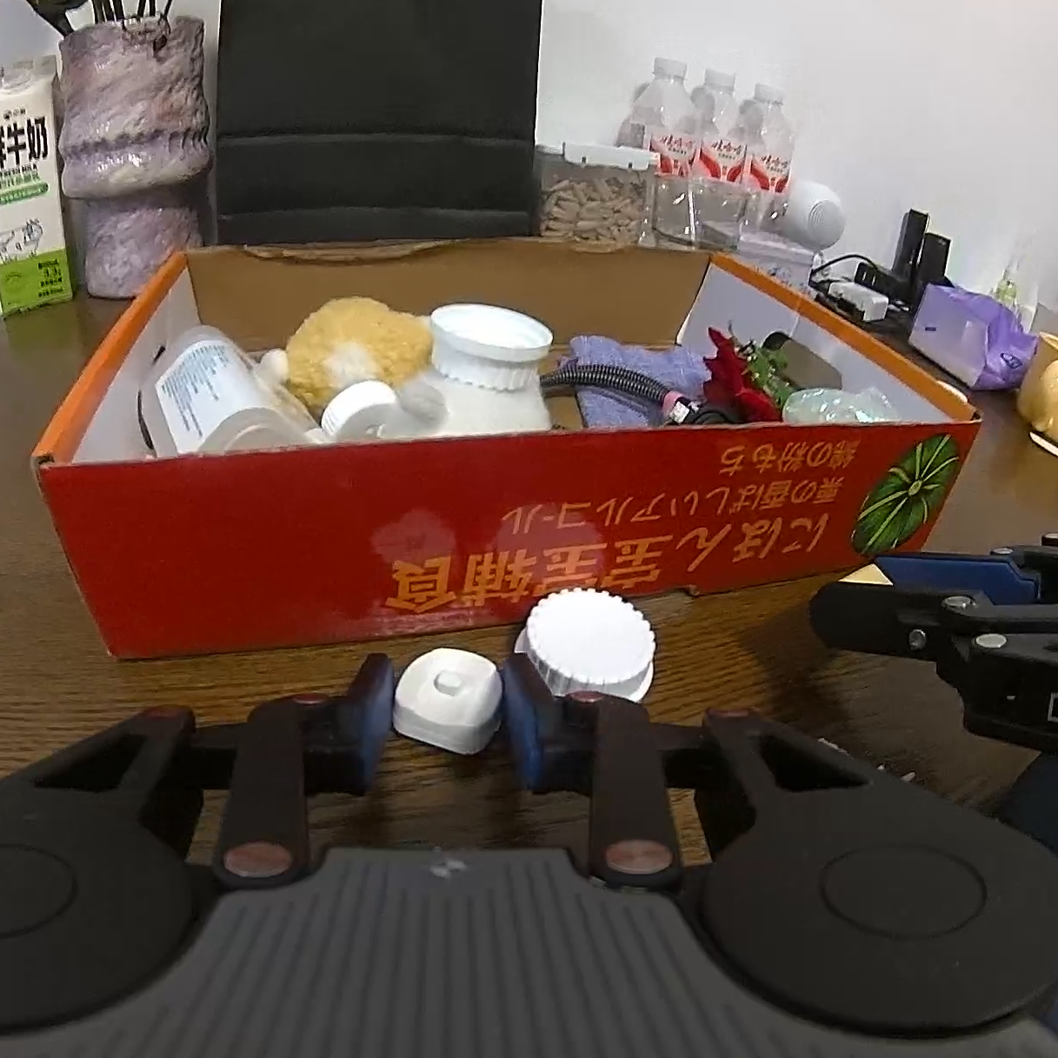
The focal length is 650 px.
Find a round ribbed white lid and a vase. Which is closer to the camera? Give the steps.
Round ribbed white lid: pixel (591, 643), depth ≈ 17.6 cm
Vase: pixel (135, 155), depth ≈ 41.0 cm
Compare the depths: 17.6 < 41.0
Closer: round ribbed white lid
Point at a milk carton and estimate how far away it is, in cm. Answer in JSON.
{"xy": [26, 198], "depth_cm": 42.8}
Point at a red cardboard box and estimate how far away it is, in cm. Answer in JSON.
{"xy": [456, 529], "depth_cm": 17.0}
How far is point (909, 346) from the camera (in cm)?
52.6
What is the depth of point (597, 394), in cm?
33.4
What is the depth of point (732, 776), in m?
0.076
